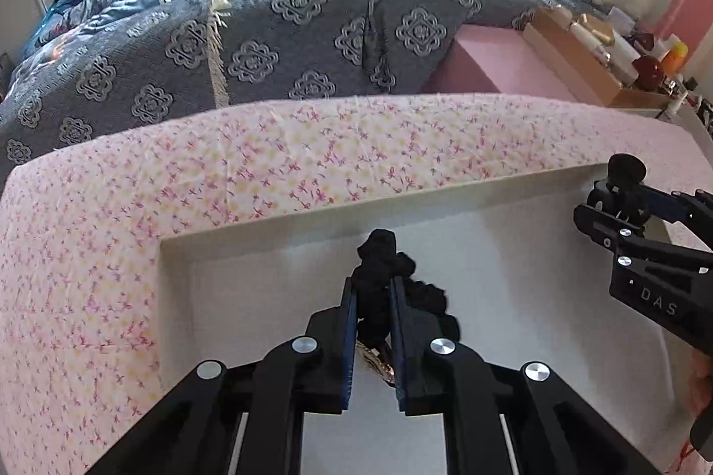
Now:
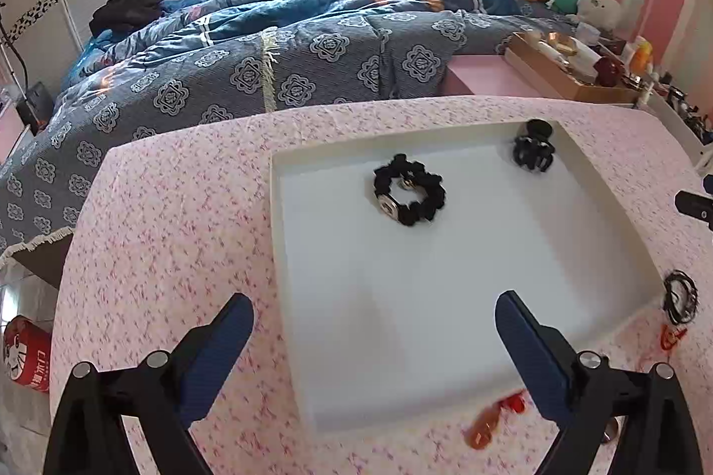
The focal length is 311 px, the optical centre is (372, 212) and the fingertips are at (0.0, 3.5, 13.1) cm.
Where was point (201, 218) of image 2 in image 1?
[88, 326]
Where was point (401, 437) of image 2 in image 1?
out of view
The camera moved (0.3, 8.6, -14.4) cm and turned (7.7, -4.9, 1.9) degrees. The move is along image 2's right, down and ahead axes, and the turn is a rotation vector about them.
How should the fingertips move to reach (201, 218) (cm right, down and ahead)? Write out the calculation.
Match in image 1: (88, 326)
Lens distortion: too large to triangulate
Estimated depth ≈ 26.7 cm
Right of the camera ≈ -16.5 cm
Down from the camera ≈ 0.6 cm
From the fingertips = (right, down, depth) - fingertips = (-16.5, 0.6, 26.7) - (0.0, 3.5, 13.1) = (-16.5, -2.9, 13.6) cm
Would the fingertips close on that exact spot? no
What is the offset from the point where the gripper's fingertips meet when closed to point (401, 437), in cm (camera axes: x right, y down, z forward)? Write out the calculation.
Match in image 1: out of view, so can't triangulate
Estimated depth ≈ 16.9 cm
Right of the camera ≈ 2.0 cm
Down from the camera ≈ 15.3 cm
From the fingertips = (right, down, depth) - fingertips = (2.0, 15.3, 16.9) - (0.0, 3.5, 13.1) = (2.0, 11.8, 3.8) cm
Would the fingertips close on that exact spot? no
